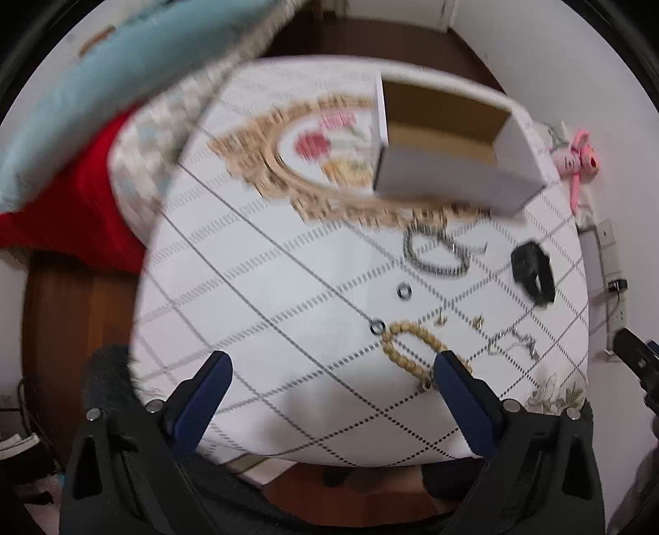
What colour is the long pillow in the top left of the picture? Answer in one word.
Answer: Blue
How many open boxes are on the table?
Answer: Just one
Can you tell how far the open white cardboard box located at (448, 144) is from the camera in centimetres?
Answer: 25.5
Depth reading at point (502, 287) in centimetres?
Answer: 21.6
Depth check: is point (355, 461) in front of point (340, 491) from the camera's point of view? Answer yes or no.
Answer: yes
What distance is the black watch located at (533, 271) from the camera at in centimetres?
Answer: 19.0
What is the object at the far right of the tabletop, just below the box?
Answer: It is a black watch.
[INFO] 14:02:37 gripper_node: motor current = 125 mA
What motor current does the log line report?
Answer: 125 mA
